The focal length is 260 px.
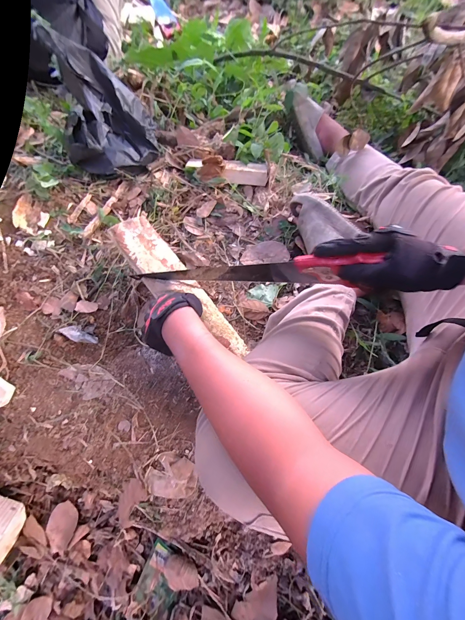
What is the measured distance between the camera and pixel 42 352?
53.0cm

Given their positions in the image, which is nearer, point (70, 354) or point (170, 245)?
point (70, 354)

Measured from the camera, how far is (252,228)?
69.7 cm

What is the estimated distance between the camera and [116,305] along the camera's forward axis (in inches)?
22.57

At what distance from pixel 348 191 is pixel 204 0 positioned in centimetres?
178.0

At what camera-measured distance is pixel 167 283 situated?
20.51 inches

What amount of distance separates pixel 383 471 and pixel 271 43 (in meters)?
1.916

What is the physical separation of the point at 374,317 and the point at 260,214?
14.94 inches

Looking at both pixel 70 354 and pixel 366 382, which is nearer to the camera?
pixel 366 382

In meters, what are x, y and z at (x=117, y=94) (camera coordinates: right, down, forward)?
(-0.298, -0.557, 0.669)

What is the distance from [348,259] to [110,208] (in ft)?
1.988

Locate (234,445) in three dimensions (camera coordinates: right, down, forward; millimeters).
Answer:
(2, 144, 275)

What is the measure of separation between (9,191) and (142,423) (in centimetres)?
67.4

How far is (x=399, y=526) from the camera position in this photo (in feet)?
0.576

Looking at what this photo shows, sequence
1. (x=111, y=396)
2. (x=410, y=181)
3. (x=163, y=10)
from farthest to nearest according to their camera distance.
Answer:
(x=163, y=10), (x=410, y=181), (x=111, y=396)

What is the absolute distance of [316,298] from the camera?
0.508 m

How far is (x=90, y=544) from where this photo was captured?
0.573 meters

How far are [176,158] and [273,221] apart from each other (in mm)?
374

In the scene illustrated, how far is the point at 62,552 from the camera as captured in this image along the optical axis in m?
0.582

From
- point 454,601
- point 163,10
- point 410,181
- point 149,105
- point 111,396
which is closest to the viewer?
point 454,601

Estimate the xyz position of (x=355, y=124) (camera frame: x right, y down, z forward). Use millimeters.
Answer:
(496, -748, 1044)

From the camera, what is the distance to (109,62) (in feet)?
2.859

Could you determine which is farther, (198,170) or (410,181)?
(198,170)
